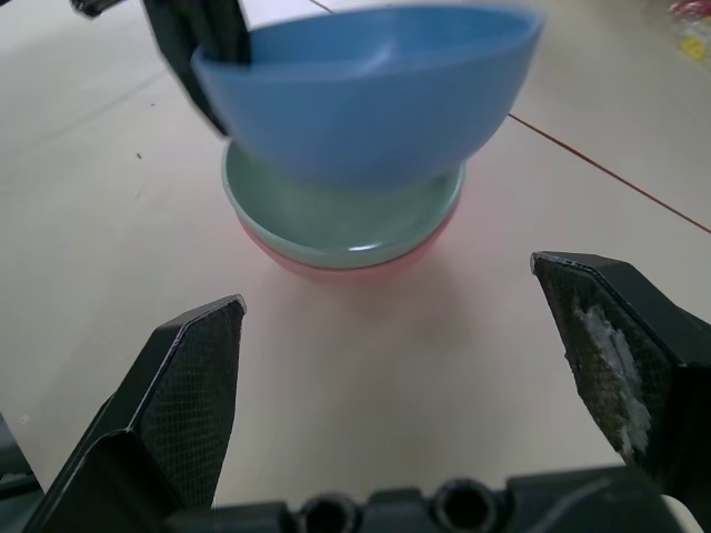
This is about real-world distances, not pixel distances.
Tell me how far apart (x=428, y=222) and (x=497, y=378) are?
0.091 meters

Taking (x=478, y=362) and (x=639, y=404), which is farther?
(x=478, y=362)

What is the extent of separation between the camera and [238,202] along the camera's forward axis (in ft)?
0.712

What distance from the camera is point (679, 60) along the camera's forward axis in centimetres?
36.1

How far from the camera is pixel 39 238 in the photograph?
10.88 inches

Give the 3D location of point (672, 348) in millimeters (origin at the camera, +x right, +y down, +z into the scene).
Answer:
(44, 11, 59)

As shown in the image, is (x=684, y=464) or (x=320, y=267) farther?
(x=320, y=267)

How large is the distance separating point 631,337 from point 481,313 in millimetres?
187

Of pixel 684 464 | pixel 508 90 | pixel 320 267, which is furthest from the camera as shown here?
pixel 320 267

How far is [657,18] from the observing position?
0.378 meters

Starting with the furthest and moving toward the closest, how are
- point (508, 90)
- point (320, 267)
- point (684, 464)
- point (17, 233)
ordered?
1. point (17, 233)
2. point (320, 267)
3. point (508, 90)
4. point (684, 464)

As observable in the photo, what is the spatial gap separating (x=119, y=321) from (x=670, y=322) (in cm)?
25.7

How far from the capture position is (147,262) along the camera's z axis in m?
0.265

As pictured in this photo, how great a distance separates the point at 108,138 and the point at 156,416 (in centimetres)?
31.7

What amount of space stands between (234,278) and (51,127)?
0.203m

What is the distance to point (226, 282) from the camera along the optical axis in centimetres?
25.6

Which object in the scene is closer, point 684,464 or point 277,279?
point 684,464

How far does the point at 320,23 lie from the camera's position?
0.195m

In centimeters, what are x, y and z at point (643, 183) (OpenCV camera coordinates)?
(20.5, -5.8, 30.3)

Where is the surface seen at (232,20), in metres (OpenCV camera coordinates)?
(-0.044, -0.092, 0.162)

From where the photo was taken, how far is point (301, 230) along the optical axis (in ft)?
0.795

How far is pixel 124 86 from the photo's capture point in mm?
344
